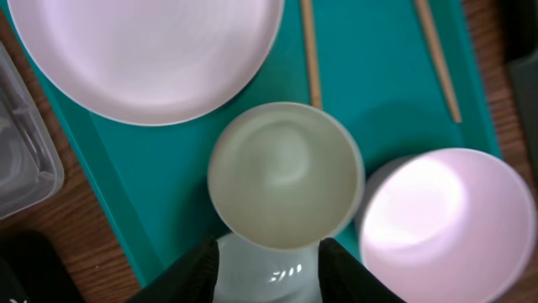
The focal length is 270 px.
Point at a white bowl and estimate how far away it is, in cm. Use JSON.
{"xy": [271, 201], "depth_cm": 14.6}
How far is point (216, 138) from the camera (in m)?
0.22
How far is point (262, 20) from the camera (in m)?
0.20
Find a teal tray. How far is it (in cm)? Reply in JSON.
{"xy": [143, 162], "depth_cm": 22.3}
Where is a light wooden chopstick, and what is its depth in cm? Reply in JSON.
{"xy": [452, 106], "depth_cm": 21.7}
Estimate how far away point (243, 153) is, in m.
0.14
